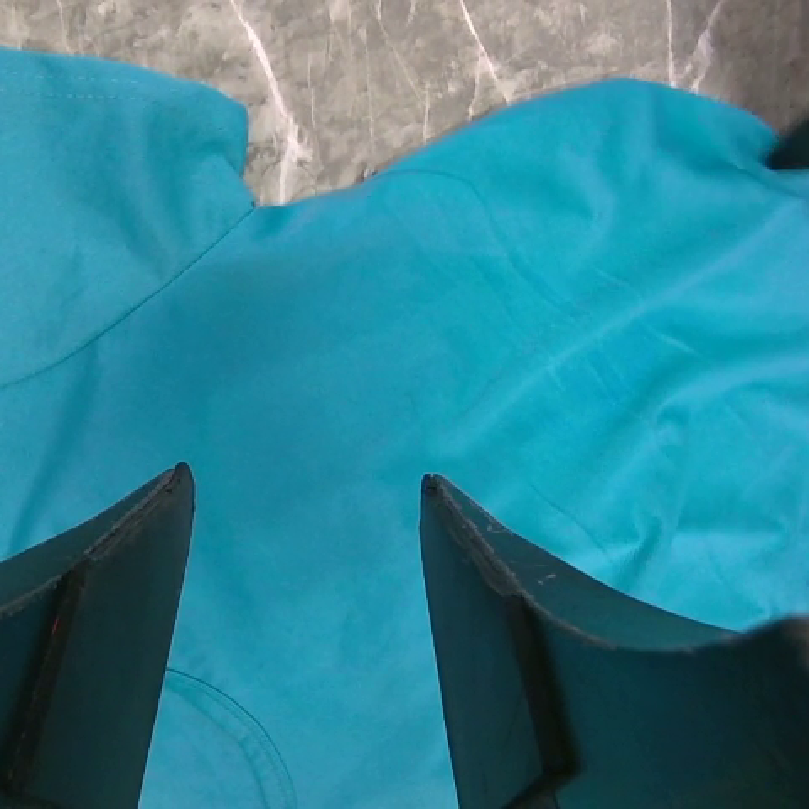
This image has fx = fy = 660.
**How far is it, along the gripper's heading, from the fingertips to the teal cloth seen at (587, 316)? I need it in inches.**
Around 7.2 inches forward.

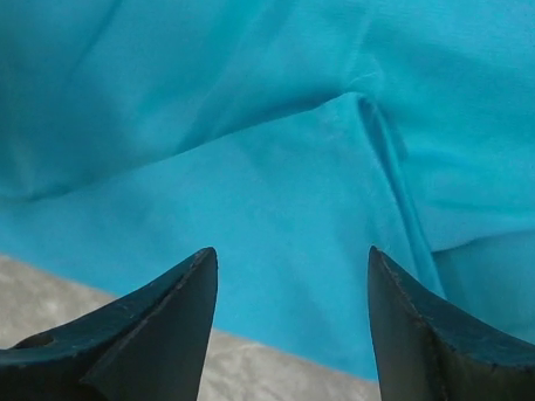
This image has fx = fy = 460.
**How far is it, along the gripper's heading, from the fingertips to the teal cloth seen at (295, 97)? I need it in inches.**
Around 3.6 inches forward.

